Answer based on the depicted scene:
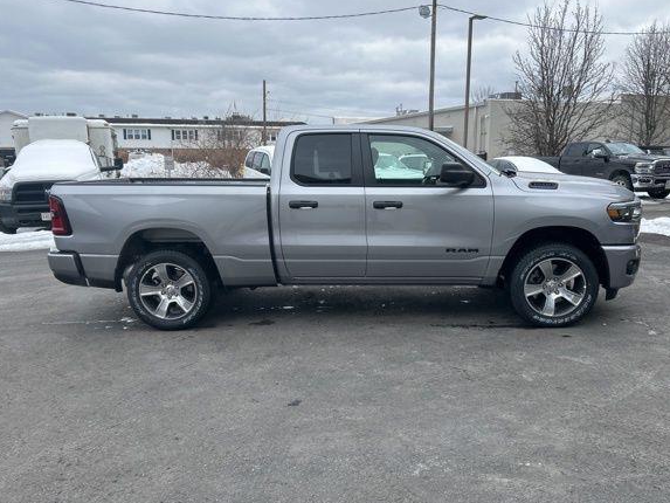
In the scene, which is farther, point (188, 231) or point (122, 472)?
point (188, 231)

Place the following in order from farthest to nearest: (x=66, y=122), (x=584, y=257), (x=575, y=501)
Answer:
1. (x=66, y=122)
2. (x=584, y=257)
3. (x=575, y=501)

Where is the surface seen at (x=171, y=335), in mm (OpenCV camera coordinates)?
(-1537, 785, 5688)

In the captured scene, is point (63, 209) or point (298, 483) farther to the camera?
point (63, 209)

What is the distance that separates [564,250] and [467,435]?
253cm

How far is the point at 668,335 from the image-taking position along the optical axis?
540 cm

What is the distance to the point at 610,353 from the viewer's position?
16.1 ft

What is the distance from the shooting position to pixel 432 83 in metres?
24.3

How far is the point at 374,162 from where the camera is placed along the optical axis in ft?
18.4

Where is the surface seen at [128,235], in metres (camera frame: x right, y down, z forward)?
(-1.93, -0.15, 5.65)

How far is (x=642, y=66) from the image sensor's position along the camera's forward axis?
32682 millimetres

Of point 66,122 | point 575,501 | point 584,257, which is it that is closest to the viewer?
point 575,501

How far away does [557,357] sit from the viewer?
15.9 ft

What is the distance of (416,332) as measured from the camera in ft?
18.2

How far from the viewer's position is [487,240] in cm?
552

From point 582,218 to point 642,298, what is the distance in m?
1.99

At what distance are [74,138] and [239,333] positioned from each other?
15.0 meters

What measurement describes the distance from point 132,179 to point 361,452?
4.26m

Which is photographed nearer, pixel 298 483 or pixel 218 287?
pixel 298 483

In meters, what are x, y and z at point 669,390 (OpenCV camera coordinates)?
(2.34, 0.97, 4.17)

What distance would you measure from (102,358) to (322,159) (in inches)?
103

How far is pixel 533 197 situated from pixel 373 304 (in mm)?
2114

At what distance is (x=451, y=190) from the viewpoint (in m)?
5.50
